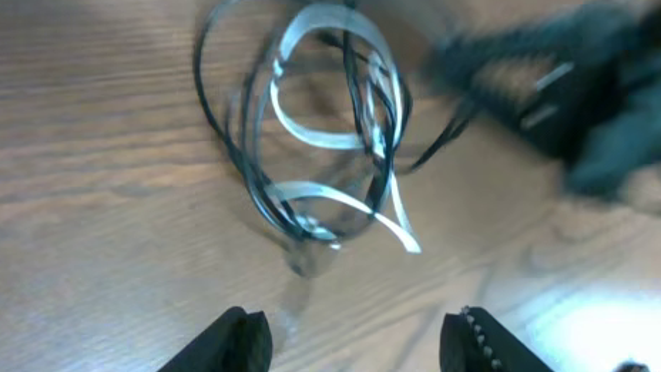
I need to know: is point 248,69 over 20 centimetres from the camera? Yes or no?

yes

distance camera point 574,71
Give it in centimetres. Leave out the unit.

19.9

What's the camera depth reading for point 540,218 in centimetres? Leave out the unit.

55.0

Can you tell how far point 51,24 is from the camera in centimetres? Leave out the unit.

32.8

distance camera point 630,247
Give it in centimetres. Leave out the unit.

63.6

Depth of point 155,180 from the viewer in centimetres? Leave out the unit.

34.2

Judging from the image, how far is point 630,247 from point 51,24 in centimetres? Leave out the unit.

72.3

